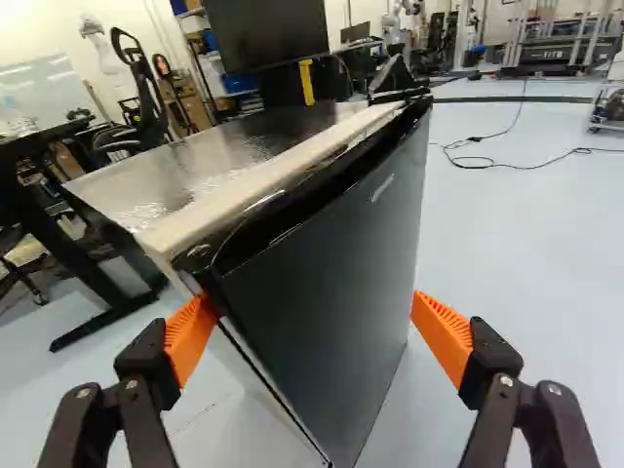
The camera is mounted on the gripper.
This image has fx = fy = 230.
Please compute the straight-line distance between pixel (444, 258) and the door at (327, 253). Measure in centimeters.
Answer:
~108.9 cm
How far away from the viewer does the door at (327, 253) sit, in centimeters?
Answer:
~23.8 cm
Who's farther from the camera here, pixel (93, 371) or pixel (524, 236)?
Answer:
pixel (524, 236)
Taking pixel (138, 361) as the closer one, how much farther is pixel (95, 318), in centimeters?
Answer:
~105.1 cm
What's the distance to pixel (234, 103) from the camera position, in centimeters?
Answer:
~458.9 cm
